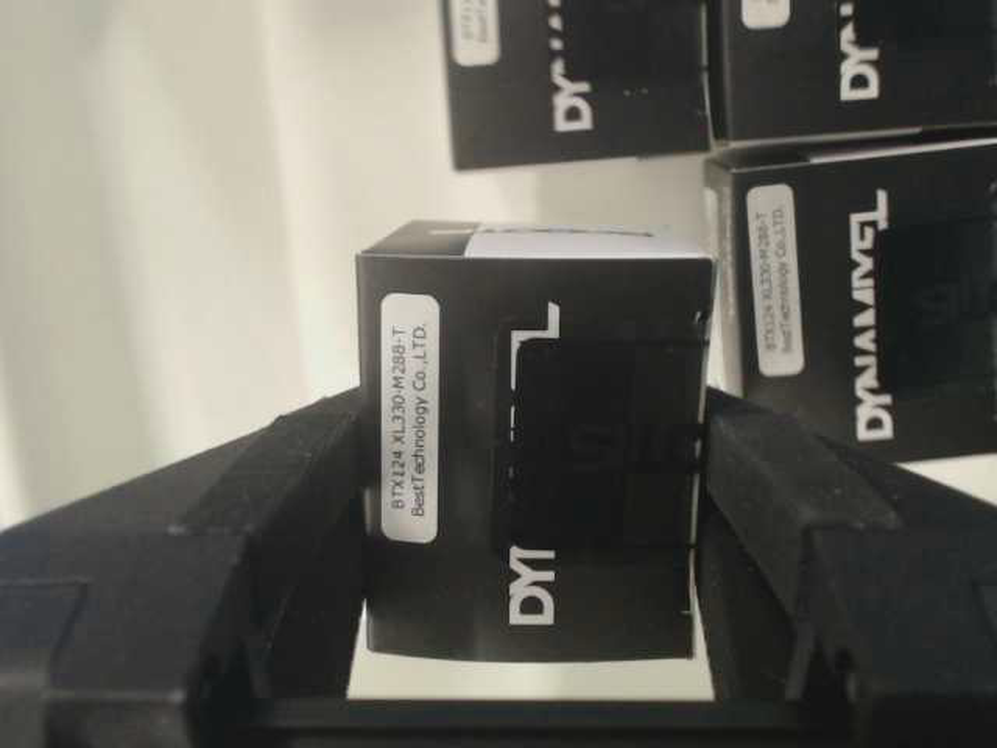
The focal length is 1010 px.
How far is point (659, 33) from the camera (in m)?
0.180
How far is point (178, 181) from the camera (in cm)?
25.2
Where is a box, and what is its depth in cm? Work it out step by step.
Pixel: (535, 357)
Endpoints: (361, 438), (697, 450)
Size in the image = √((697 - 361)² + (450 - 438)²) = 336 px
Physical size ≈ 4.4 cm
Depth = focal length × physical size / size in the image = 1010 × 4.4 / 336 = 13.2 cm
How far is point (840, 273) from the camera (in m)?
0.178
